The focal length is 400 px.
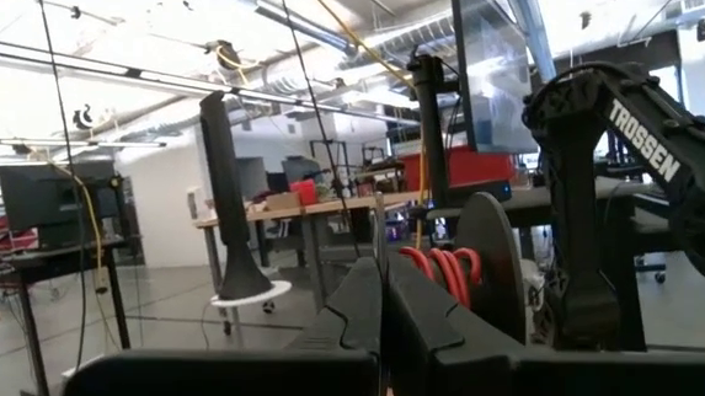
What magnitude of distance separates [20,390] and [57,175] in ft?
4.881

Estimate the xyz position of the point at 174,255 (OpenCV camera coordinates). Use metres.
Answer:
(-2.493, 0.799, 5.460)

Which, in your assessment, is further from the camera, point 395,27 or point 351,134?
point 351,134

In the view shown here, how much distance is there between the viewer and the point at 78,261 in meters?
2.275

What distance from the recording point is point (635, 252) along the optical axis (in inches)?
32.57

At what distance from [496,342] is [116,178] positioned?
2.714 m

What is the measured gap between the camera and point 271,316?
11.502ft

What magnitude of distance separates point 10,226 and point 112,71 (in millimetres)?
1691

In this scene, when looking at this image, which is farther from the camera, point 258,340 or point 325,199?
point 258,340

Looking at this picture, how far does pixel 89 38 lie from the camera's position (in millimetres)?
3611

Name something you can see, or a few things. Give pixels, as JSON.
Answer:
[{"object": "black round disc", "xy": [489, 268]}]

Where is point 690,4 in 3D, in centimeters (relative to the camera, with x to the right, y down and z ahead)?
(394.2, -225.8, 476.9)

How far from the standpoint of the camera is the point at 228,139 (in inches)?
73.63

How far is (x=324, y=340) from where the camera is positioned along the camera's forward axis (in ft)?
0.200

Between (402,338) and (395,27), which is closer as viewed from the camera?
(402,338)

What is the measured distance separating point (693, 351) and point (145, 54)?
4773 millimetres

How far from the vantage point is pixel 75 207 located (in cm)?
223.9

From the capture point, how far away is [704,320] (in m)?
2.345
